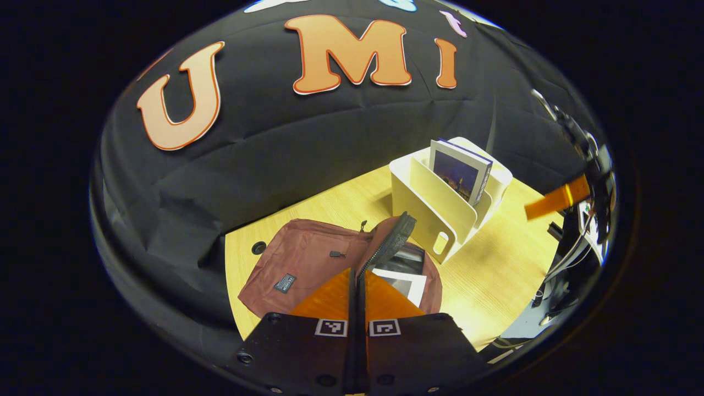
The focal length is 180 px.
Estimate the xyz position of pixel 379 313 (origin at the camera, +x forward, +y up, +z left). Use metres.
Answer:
(0.077, -0.068, -0.016)

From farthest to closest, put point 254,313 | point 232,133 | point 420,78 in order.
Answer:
point 420,78 > point 232,133 > point 254,313

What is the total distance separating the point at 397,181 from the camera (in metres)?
0.41

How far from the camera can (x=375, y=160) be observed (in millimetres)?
628

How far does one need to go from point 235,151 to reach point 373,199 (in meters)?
0.45

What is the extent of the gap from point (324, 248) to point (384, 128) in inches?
17.86

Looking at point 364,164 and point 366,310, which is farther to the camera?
point 364,164

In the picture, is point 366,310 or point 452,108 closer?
point 366,310

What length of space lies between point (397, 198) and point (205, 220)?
1.988 ft

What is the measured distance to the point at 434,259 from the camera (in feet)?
1.25

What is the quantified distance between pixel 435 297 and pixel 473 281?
13.0 cm

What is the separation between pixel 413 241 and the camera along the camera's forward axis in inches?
17.55

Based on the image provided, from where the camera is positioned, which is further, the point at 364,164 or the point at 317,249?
the point at 364,164

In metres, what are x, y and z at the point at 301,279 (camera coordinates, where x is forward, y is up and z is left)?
(0.322, -0.182, 0.102)

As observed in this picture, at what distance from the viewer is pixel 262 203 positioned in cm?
52.5

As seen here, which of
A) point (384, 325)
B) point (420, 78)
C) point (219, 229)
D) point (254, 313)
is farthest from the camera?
point (219, 229)

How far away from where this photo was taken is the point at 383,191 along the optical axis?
1.991ft

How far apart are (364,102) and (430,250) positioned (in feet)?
1.62

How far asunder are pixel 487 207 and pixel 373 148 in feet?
1.37

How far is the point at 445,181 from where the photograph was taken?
0.39 meters

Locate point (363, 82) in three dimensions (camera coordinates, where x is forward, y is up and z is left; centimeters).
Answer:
(37.8, 37.2, -3.6)

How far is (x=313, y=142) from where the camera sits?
0.46 m

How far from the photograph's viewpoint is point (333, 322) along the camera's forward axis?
0.07m
